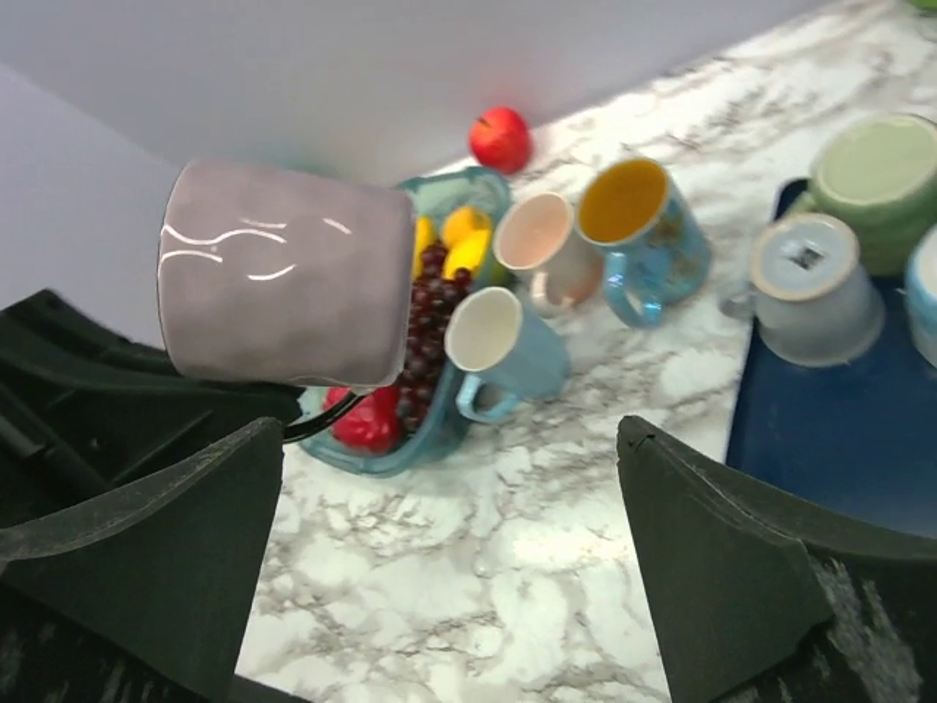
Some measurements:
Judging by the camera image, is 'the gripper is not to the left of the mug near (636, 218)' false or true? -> false
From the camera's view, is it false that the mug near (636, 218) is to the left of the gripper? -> yes
